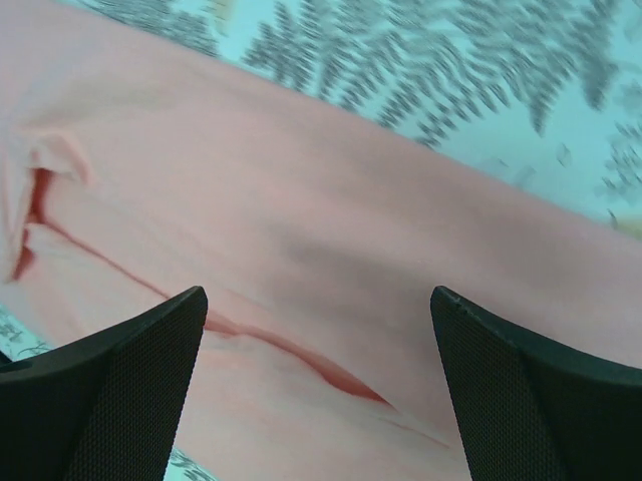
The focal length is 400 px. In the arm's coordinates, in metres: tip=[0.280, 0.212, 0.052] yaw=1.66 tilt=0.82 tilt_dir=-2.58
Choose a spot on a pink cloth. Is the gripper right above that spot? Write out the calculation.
Pink cloth: pixel (164, 170)
Going straight down, the gripper lands at: (360, 271)
Gap right in the picture ≈ -0.123 m
Gap up in the picture ≈ 0.049 m
Picture right, in the arm's axes = (cos(yaw), sin(yaw)) = (cos(1.66), sin(1.66)) = (-0.089, 0.996)
Picture up, in the arm's axes = (-sin(yaw), cos(yaw)) = (-0.996, -0.089)
Move = gap right · picture right + gap up · picture up = -0.123 · (-0.089, 0.996) + 0.049 · (-0.996, -0.089) = (-0.038, -0.127) m
New position = tip + move = (0.280, 0.212) + (-0.038, -0.127) = (0.242, 0.085) m
Distance to move = √((-0.038)² + (-0.127)²) = 0.133 m
Lined up (within 0.02 m)? 0.133 ≥ 0.02, so no
